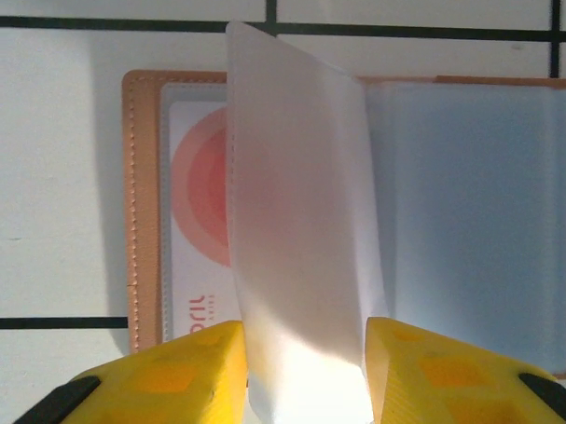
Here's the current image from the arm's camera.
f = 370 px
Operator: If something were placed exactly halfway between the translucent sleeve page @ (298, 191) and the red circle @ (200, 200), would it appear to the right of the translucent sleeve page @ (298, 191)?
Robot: no
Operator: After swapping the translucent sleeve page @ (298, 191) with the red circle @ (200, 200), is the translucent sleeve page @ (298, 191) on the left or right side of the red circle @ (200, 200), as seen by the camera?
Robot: left
